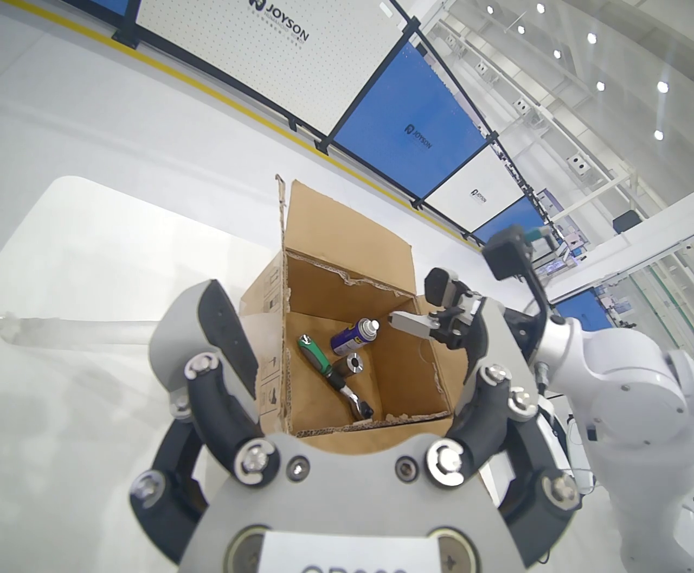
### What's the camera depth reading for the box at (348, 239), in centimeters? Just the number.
44.8

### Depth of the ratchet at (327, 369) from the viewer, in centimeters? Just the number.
46.7

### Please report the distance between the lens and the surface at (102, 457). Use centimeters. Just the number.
25.3

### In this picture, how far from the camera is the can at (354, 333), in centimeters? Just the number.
46.6

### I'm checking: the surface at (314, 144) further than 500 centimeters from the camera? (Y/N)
N.

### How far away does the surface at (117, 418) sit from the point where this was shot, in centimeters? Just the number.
27.8

